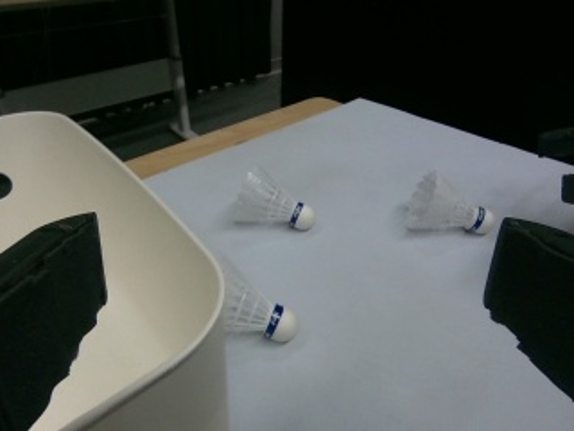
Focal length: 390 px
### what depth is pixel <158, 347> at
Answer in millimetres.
271 mm

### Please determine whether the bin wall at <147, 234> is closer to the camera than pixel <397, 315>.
yes

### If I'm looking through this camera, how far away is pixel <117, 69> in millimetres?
1710 mm

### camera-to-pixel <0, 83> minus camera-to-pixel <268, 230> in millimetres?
1157 mm

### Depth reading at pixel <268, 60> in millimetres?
2835 mm

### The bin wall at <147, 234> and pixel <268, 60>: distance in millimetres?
2866 mm

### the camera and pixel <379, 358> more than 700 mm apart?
no

